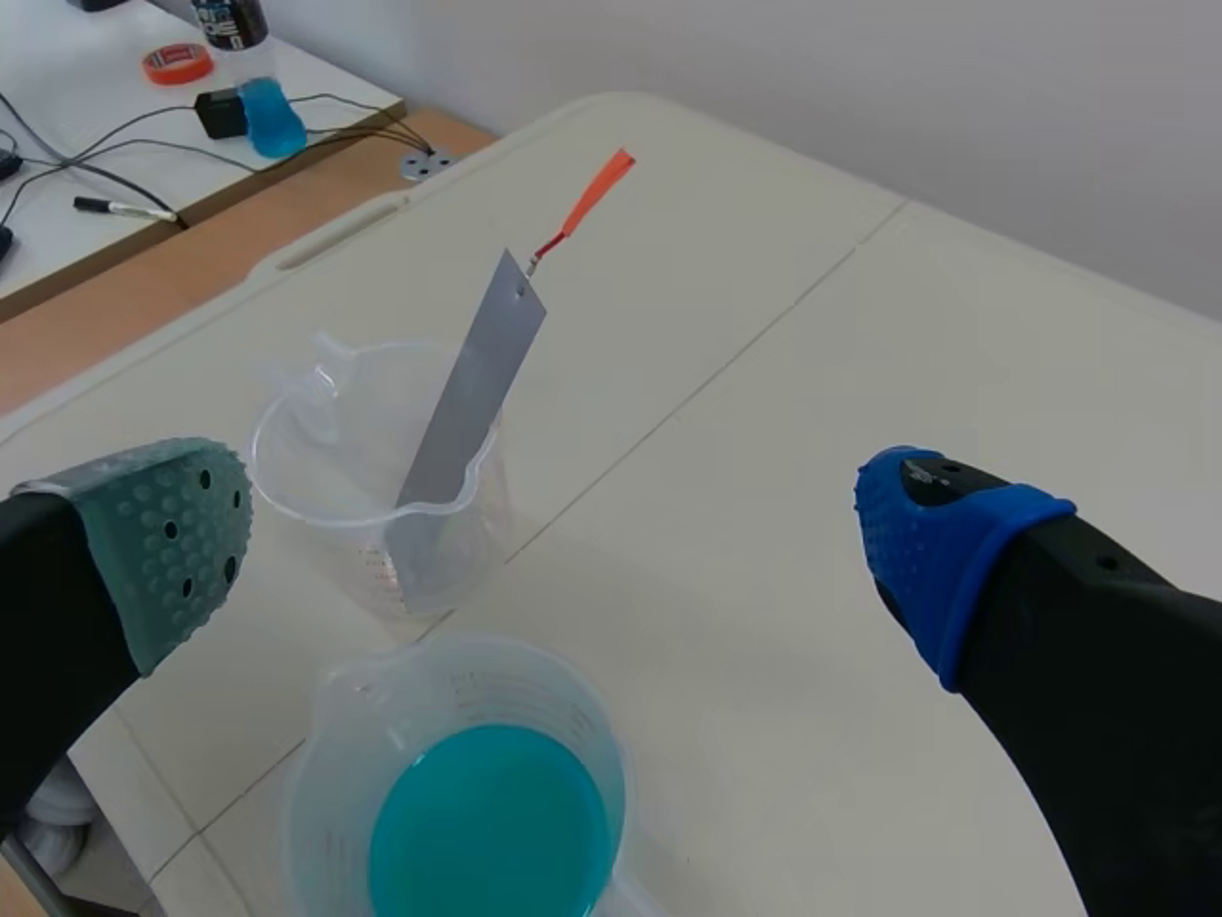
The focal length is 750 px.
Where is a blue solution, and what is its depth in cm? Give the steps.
Location: (273, 125)
Endpoints: (247, 123), (293, 112)
Apparent span = √((293 − 247)² + (123 − 112)²) = 47 px
Physical span ≈ 5.9 cm
Distance from the camera = focal length × physical span / apparent span = 750 × 5.9 / 47 = 94.1 cm
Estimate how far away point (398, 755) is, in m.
0.252
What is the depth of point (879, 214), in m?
0.497
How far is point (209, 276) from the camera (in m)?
0.830
